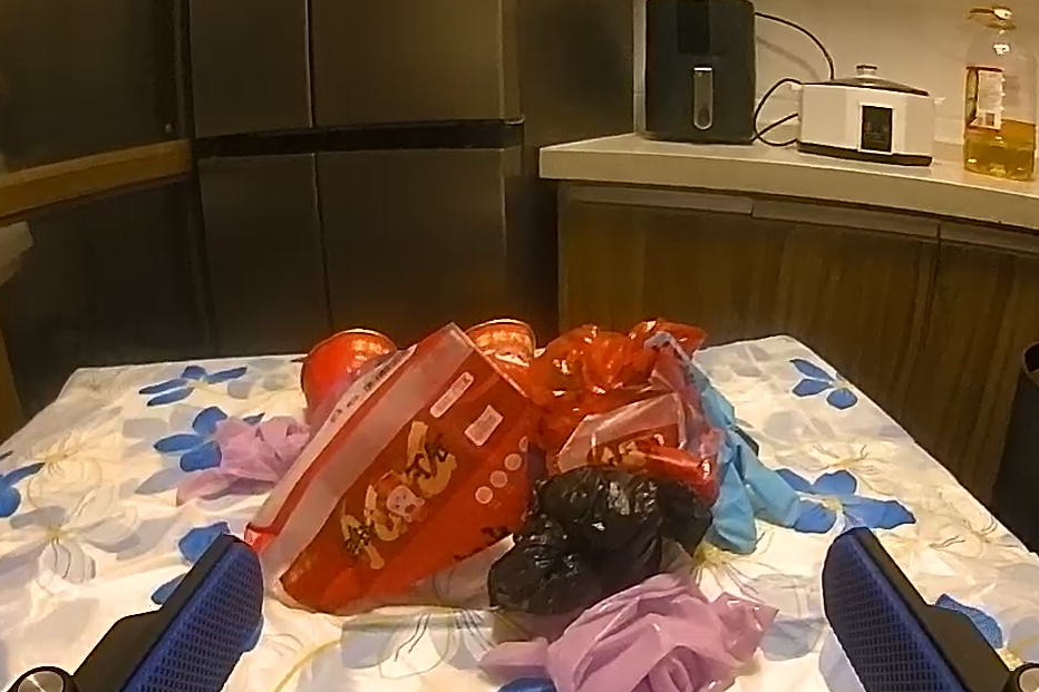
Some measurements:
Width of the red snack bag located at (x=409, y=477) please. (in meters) 0.092
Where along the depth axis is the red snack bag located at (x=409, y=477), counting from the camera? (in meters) 0.302
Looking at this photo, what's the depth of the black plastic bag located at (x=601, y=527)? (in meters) 0.285
